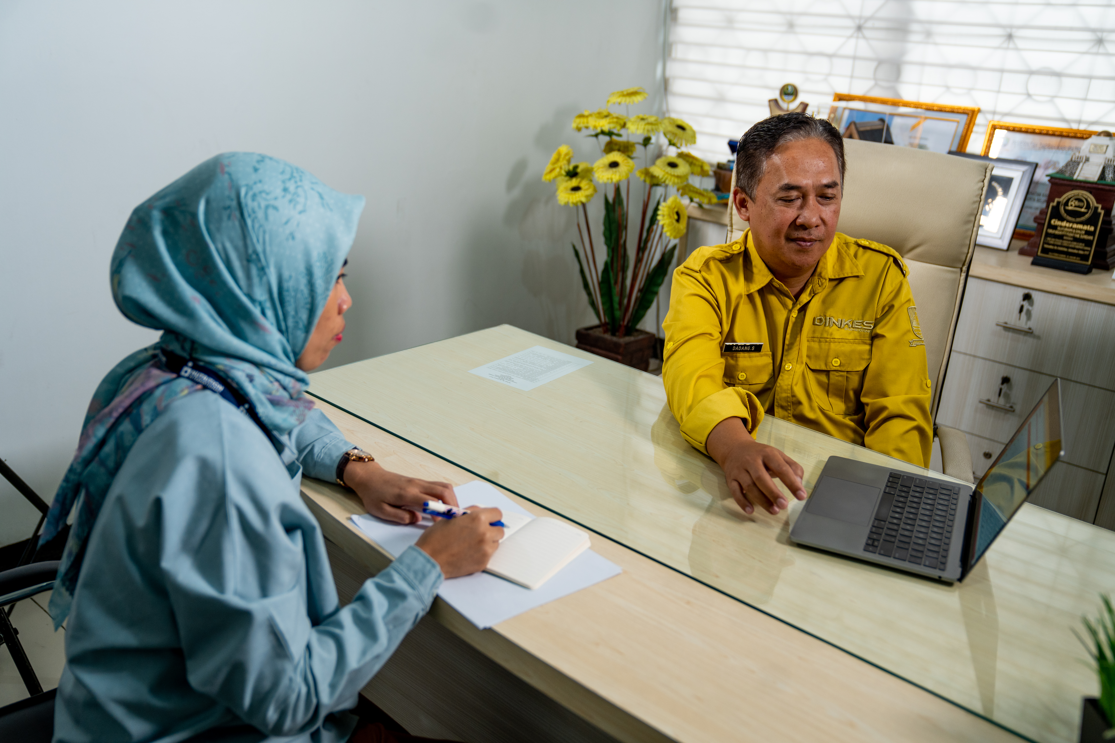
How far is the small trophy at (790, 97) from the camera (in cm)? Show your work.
Edge pixels: (768, 103), (808, 103)
Actual size ≈ 16.5 cm
Size in pixels = 808 - 768 = 40 px
Focal length ≈ 750 px
Distance = focal length · actual size / size in pixels = 750 · 16.5 / 40 = 309.4 cm
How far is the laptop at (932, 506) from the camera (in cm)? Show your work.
Edge pixels: (790, 537), (1062, 446)
Actual size ≈ 41.5 cm
Size in pixels = √((1062 - 790)² + (537 - 446)²) = 287 px
Distance = focal length · actual size / size in pixels = 750 · 41.5 / 287 = 108.4 cm
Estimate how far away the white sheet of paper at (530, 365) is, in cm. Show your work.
Edge pixels: (470, 370), (590, 361)
Actual size ≈ 27.0 cm
Size in pixels = √((590 - 470)² + (370 - 361)²) = 120 px
Distance = focal length · actual size / size in pixels = 750 · 27.0 / 120 = 168.8 cm
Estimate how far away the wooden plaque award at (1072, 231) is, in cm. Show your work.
Edge pixels: (1078, 189), (1060, 269)
Actual size ≈ 25.7 cm
Size in pixels = √((1078 - 1060)² + (269 - 189)²) = 82 px
Distance = focal length · actual size / size in pixels = 750 · 25.7 / 82 = 235.1 cm
